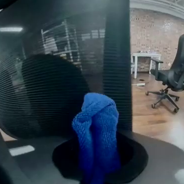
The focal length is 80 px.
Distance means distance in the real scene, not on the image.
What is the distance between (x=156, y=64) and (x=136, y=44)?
1.766 m

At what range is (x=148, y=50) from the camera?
1.926m

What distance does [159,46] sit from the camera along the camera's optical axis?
173.9 centimetres

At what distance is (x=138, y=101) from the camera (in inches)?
44.72

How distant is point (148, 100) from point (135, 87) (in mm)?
525

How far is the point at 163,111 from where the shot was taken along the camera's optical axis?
2.613ft

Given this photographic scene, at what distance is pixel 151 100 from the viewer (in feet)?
3.467

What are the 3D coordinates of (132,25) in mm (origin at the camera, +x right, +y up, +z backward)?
(1222, 2137, -1712)

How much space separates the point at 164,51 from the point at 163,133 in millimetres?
2870

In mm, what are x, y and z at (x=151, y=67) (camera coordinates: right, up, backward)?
(2116, 890, -2151)

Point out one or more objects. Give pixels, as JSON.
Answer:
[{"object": "cloth", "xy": [96, 127]}]

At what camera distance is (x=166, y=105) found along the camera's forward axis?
0.875 meters

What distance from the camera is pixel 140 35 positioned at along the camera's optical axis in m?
1.790

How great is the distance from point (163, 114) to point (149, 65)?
218.5cm

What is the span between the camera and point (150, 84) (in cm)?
154.2
